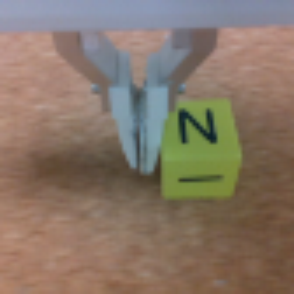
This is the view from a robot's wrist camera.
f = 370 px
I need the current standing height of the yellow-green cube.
3.6 cm
